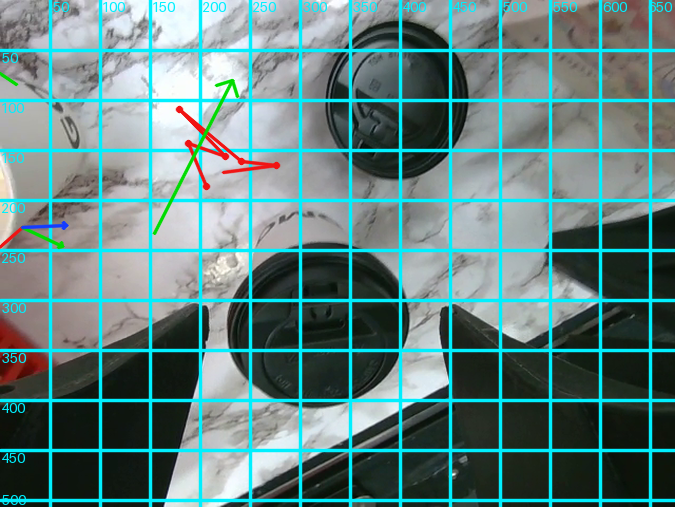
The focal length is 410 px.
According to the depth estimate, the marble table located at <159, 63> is 23.9 cm from the camera.
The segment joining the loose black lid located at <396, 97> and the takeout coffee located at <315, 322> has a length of 15.9 cm.
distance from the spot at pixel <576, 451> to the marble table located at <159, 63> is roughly 26.8 cm
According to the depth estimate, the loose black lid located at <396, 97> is 26.4 cm from the camera.
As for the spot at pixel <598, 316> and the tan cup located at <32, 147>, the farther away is the spot at pixel <598, 316>.
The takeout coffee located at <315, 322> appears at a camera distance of 18.9 cm.
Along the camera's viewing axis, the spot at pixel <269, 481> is 39.7 cm out.
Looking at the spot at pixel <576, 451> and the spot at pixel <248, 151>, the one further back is the spot at pixel <248, 151>.
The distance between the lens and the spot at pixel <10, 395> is 6.9 cm.
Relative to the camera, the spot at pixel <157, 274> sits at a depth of 29.1 cm.
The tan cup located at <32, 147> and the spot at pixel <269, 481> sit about 35.0 cm from each other.
